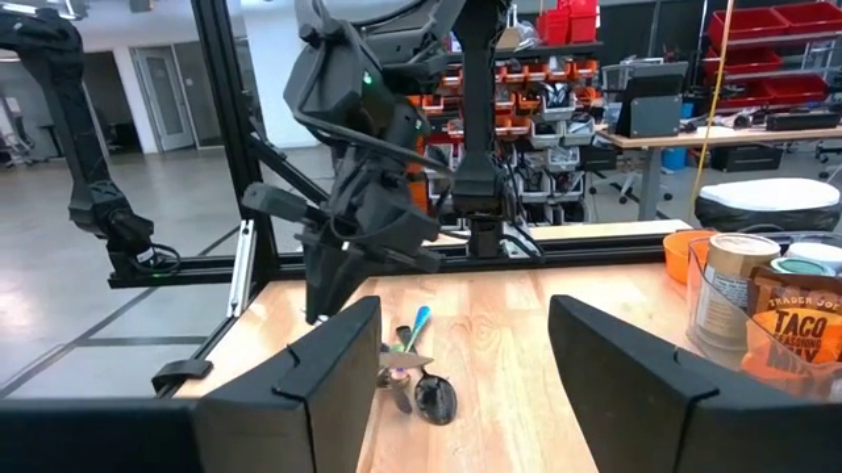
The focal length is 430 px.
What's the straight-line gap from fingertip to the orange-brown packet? 38.0 cm.
